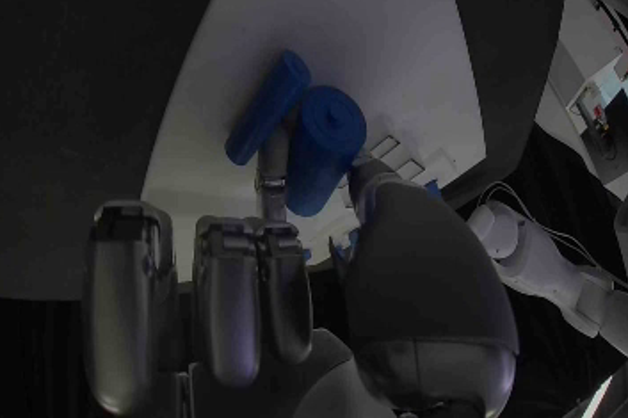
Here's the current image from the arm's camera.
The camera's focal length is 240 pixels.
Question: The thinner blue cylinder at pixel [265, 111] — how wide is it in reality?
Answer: Somewhere near 1.5 centimeters.

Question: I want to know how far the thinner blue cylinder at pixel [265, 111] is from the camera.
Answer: Its depth is about 9.2 centimeters.

